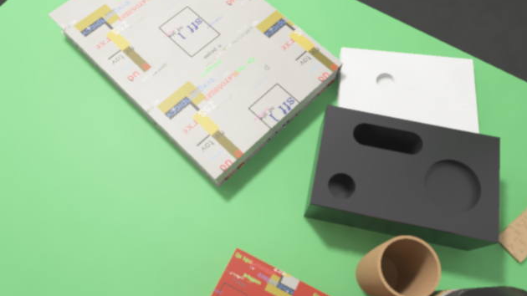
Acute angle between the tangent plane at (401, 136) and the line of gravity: 0 deg
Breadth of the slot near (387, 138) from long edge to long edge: 0.018 m
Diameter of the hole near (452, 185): 0.038 m
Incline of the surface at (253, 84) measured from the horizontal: 0 deg
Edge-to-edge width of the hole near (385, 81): 0.016 m
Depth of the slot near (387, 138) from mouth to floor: 0.033 m
